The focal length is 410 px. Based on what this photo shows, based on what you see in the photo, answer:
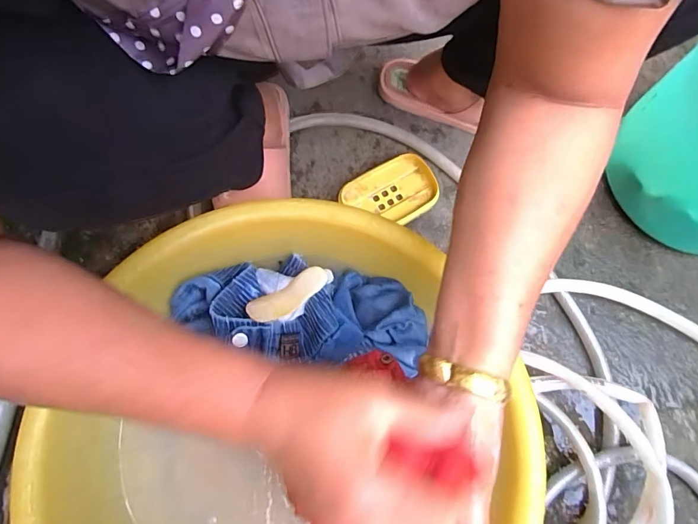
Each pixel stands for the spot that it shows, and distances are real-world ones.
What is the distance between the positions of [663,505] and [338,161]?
59.9 centimetres

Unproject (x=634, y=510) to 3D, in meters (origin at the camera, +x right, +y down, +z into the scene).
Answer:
(0.356, 0.310, 0.524)

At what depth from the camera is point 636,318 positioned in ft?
2.015

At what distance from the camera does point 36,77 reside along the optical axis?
196mm

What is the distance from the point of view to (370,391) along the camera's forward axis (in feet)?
0.802

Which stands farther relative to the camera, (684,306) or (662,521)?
(684,306)

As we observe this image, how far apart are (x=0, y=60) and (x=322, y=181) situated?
1.503 ft

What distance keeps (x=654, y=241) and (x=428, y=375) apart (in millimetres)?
551

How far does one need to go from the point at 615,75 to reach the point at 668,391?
21.04 inches

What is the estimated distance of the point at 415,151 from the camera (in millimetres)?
640

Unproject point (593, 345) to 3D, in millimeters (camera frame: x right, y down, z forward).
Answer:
(341, 116, 586)

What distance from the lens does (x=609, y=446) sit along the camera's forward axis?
559 millimetres

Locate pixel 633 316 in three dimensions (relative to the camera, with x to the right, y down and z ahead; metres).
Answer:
(0.415, 0.079, 0.614)

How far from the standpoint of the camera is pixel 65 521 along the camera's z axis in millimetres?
367

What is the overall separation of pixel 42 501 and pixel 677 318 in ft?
2.600

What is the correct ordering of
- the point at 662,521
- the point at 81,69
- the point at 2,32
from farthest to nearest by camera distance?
the point at 662,521 > the point at 81,69 > the point at 2,32

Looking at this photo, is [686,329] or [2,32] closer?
[2,32]

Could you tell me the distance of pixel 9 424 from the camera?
0.443m

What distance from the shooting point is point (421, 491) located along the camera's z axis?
222 millimetres

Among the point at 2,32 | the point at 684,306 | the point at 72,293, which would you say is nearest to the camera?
the point at 2,32

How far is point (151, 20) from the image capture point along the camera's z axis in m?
0.174

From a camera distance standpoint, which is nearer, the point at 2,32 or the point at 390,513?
the point at 2,32

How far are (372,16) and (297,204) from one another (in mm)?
246
